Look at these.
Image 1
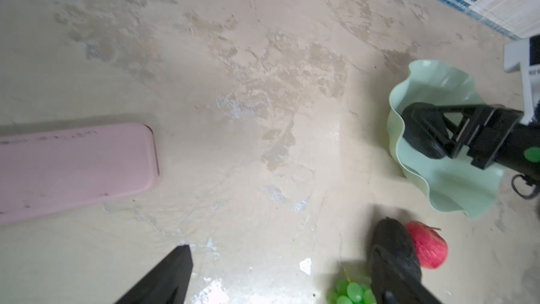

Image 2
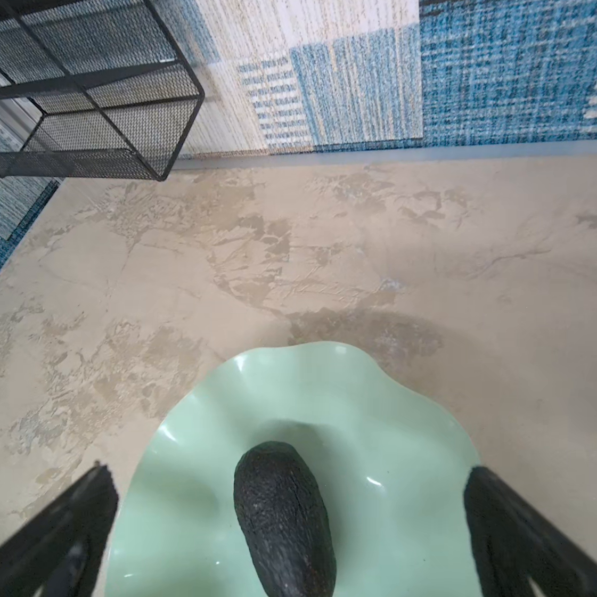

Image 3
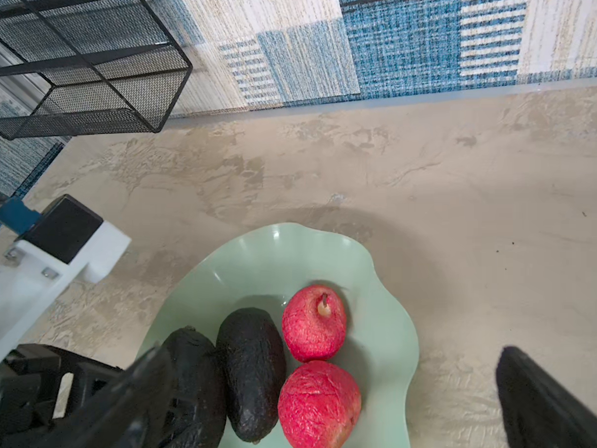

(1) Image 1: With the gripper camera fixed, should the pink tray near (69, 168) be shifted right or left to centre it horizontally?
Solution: Right.
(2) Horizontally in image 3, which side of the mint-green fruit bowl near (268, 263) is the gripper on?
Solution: Right.
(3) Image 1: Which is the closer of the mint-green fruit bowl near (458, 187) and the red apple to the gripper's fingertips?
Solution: The red apple.
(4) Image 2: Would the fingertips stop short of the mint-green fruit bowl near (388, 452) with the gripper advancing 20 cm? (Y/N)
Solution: N.
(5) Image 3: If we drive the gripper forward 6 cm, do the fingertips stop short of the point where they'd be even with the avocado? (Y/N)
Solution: Y.
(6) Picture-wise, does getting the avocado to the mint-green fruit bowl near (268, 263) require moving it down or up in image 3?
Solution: Up.
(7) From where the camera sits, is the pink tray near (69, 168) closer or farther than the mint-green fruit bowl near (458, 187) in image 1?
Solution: Closer.
